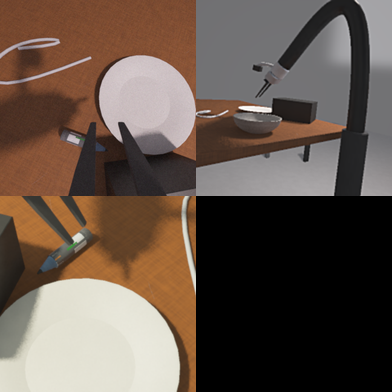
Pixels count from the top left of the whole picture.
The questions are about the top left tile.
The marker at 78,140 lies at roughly 17 centimetres from the camera.
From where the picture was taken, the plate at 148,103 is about 21 centimetres away.
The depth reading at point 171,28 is 27 centimetres.
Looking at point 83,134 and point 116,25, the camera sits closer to point 83,134.
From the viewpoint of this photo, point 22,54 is 21 centimetres away.
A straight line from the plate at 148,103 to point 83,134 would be 15 centimetres long.
